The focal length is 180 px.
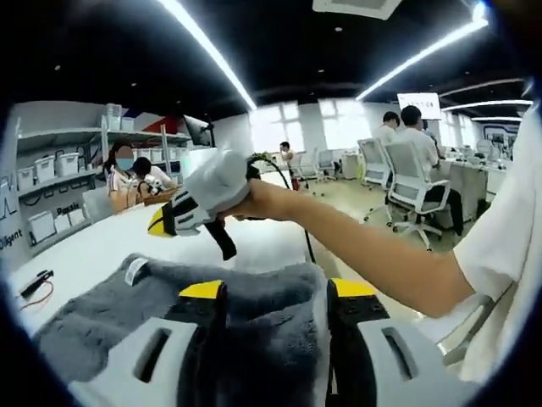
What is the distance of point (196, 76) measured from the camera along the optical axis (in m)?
2.413

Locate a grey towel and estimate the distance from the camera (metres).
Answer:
(253,339), 0.097 metres

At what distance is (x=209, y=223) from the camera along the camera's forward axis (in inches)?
8.66

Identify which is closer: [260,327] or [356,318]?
[356,318]

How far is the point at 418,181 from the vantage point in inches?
43.68

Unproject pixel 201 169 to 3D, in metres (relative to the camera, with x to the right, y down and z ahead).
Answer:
(-0.076, -0.036, 0.173)

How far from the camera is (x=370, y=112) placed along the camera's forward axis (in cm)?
422.0

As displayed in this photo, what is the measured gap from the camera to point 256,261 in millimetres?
233

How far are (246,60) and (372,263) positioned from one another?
3.366m

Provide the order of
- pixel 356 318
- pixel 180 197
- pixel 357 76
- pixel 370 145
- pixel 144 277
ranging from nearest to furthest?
pixel 356 318 < pixel 144 277 < pixel 180 197 < pixel 370 145 < pixel 357 76

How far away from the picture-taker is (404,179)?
128.6cm

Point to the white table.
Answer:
(76, 254)

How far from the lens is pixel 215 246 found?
0.956 ft

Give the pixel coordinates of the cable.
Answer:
(34, 287)

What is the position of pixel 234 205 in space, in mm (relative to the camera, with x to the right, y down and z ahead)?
(-53, 2, 230)

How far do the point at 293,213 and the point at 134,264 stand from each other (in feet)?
0.763

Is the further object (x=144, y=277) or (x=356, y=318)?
(x=144, y=277)

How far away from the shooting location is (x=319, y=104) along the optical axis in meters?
4.293

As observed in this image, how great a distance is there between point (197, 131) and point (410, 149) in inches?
77.65

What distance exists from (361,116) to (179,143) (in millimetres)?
4941
